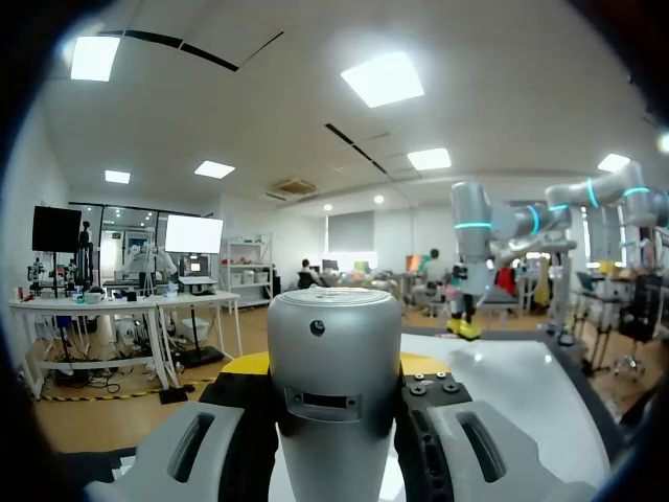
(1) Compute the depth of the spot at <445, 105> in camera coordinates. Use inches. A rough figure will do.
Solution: About 68 inches
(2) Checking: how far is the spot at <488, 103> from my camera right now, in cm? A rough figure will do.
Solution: About 147 centimeters
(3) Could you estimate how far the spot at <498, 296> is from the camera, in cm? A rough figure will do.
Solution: About 149 centimeters
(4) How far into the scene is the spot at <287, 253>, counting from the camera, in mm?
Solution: About 5674 millimeters
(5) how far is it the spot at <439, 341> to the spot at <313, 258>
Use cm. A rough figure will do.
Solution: About 564 centimeters
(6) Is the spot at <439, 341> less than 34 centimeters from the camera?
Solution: No
